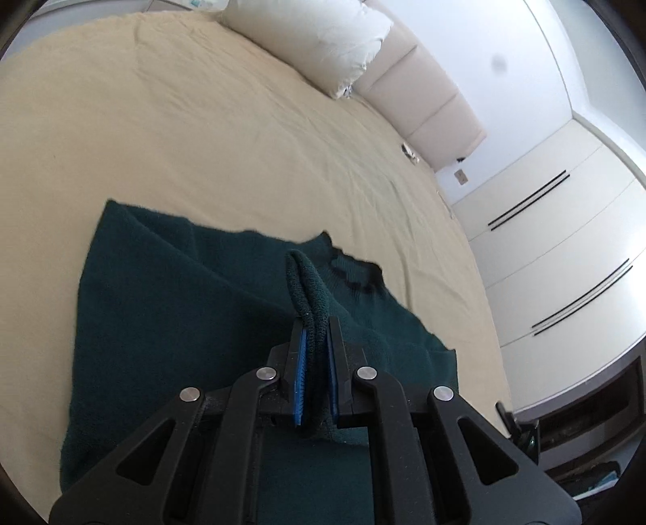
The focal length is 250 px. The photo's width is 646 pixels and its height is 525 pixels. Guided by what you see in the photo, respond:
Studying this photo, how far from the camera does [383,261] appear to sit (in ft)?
1.294

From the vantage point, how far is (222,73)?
1.164 feet

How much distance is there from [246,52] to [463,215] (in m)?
2.340

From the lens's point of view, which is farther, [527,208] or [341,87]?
[527,208]

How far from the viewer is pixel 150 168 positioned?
18.2 cm

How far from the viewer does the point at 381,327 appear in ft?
0.957

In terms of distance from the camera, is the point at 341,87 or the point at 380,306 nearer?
the point at 380,306

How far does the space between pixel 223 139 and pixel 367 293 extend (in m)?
0.263

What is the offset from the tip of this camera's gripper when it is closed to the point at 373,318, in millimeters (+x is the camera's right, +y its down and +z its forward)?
(68, 32, 160)

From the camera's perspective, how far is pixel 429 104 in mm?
1351

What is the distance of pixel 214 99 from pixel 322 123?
0.331 m

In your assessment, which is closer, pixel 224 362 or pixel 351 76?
pixel 224 362

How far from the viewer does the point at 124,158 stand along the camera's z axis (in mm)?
163

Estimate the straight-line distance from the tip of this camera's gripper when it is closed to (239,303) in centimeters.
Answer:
7.3

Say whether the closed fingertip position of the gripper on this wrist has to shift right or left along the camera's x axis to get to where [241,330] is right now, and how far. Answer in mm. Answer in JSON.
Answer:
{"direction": "left", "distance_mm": 53}

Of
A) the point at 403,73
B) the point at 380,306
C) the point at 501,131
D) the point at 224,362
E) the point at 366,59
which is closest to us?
the point at 224,362

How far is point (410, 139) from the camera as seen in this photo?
1.569m

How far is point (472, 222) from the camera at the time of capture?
2.056 metres

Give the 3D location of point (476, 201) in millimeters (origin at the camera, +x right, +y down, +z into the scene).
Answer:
(1575, -600, 2072)

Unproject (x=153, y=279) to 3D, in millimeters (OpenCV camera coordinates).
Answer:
(-105, 11, 138)

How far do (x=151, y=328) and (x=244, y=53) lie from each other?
73.1 centimetres

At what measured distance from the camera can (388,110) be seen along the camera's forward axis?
1.399 meters

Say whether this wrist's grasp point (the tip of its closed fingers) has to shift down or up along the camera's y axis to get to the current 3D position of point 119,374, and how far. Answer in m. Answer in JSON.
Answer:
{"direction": "down", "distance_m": 0.027}

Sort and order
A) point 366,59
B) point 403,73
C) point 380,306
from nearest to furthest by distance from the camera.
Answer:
point 380,306
point 366,59
point 403,73

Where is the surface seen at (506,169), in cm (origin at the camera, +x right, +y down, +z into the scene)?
(188.5, -92.3, 184.0)

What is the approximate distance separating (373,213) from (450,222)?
2.942ft

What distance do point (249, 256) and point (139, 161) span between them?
0.466 feet
